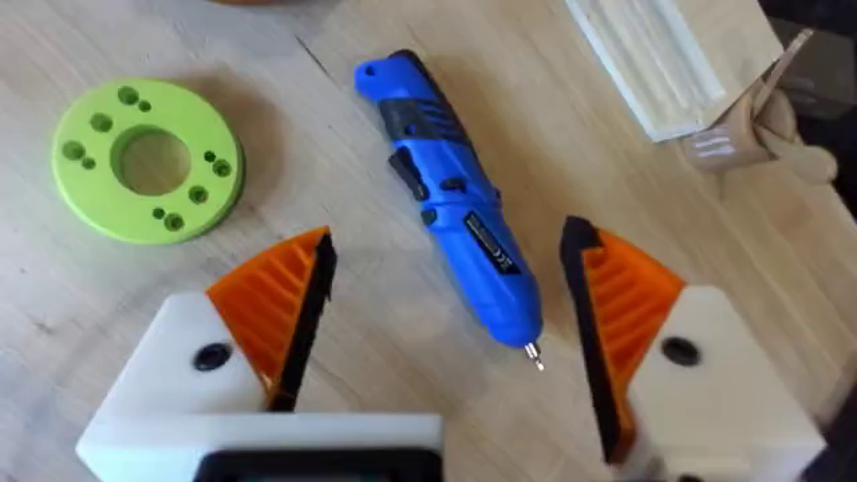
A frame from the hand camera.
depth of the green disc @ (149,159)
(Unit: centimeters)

27

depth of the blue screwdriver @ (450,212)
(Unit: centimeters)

30

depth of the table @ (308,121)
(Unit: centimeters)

31

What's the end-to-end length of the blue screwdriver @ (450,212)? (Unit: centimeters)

20

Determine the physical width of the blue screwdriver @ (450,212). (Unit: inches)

2

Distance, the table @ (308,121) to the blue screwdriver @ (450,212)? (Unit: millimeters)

107

